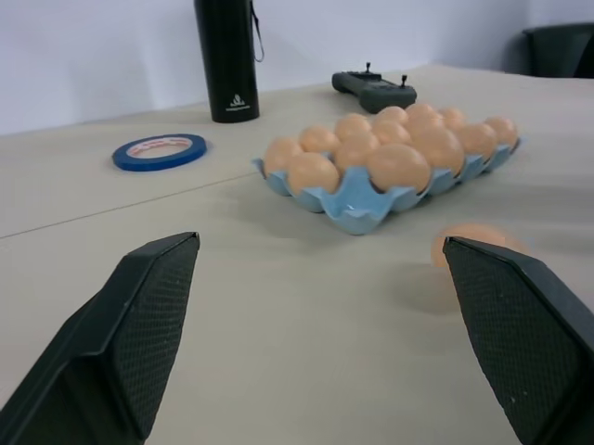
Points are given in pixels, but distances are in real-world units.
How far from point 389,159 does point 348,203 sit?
45mm

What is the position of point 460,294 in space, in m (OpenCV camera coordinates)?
(0.044, 0.019, 0.097)

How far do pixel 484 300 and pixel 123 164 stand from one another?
1.388 ft

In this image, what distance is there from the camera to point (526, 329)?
0.222 feet

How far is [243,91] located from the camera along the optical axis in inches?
22.03

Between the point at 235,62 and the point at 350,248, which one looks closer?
the point at 350,248

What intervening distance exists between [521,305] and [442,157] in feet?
0.82

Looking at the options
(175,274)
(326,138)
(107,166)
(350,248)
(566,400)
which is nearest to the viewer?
(566,400)

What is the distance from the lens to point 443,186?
0.980 ft

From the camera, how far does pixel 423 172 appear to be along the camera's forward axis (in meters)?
0.27

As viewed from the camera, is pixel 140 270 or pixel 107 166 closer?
pixel 140 270

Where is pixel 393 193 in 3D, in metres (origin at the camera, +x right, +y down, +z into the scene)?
(0.070, -0.023, 0.263)

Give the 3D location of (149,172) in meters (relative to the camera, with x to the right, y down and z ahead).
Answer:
(-0.166, -0.059, 0.412)

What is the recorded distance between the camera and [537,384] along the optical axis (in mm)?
65

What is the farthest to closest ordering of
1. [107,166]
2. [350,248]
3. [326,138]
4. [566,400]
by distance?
[107,166] → [326,138] → [350,248] → [566,400]

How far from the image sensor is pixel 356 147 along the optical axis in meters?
0.31

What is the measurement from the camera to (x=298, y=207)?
12.66 inches

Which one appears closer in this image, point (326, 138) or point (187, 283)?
point (187, 283)

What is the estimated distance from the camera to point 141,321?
0.216ft

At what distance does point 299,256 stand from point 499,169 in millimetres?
240

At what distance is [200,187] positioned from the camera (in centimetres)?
37.2

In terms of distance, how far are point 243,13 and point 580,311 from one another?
557 millimetres
